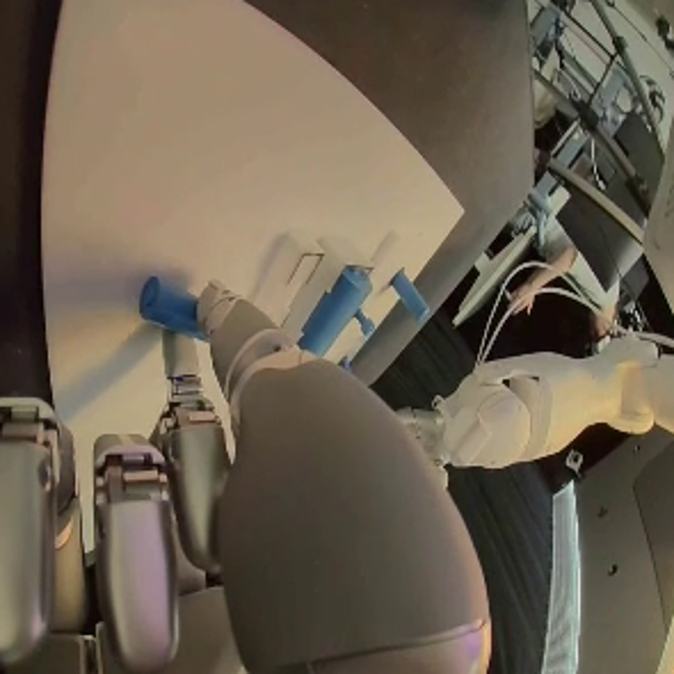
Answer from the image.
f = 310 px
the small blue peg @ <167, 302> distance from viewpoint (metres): 0.109
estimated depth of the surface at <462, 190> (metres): 0.316
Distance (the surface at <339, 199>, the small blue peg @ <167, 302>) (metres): 0.103
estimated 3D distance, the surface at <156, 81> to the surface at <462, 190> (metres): 0.315
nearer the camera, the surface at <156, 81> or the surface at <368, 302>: surface at <156, 81>
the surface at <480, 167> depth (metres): 0.314
